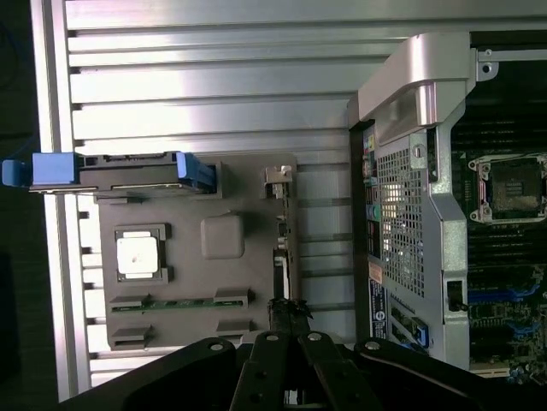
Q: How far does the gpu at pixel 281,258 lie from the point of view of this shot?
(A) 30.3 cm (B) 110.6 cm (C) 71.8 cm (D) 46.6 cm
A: A
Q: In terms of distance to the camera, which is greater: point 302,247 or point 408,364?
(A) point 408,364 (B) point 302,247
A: B
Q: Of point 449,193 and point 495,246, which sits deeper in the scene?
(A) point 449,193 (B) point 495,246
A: B
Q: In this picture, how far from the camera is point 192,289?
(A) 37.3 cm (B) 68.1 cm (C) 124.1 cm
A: A
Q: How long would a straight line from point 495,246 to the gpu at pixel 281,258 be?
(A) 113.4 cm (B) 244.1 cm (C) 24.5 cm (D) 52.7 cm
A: C
